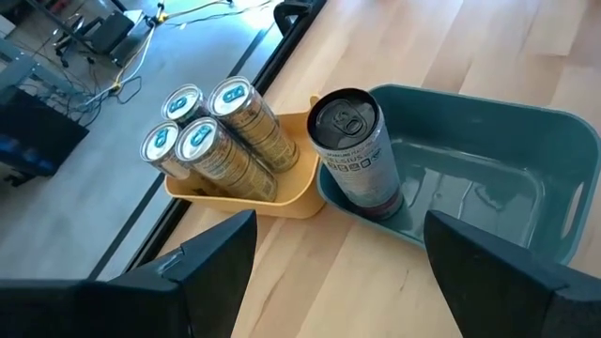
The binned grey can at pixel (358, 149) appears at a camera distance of 21.2 centimetres.
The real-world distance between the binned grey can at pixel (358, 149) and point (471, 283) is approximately 14.2 centimetres.
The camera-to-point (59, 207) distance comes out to 209.3 centimetres.
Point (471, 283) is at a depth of 7.7 centimetres.
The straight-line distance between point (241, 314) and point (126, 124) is 236.8 centimetres.
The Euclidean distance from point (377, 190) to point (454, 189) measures 11.0 centimetres.
